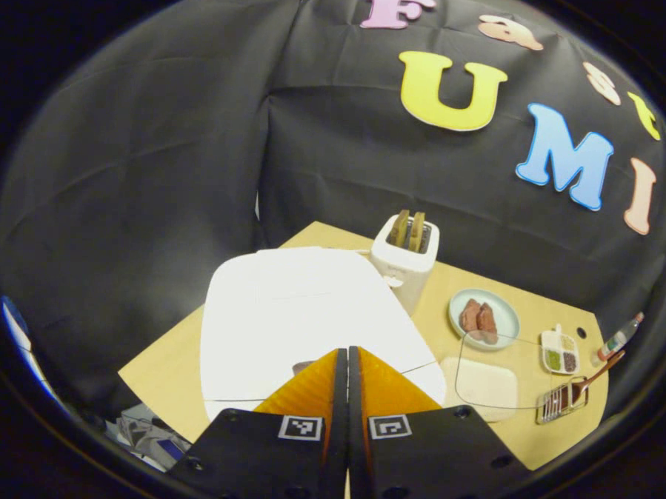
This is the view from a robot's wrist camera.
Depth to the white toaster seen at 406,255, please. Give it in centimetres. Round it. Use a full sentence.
The range from the camera to the white toaster seen at 406,255 is 48 cm.
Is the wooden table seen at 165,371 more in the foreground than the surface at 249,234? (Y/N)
Y
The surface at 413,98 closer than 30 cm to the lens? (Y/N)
N
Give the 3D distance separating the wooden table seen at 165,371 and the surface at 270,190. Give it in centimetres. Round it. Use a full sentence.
The Euclidean distance from the wooden table seen at 165,371 to the surface at 270,190 measures 89 cm.
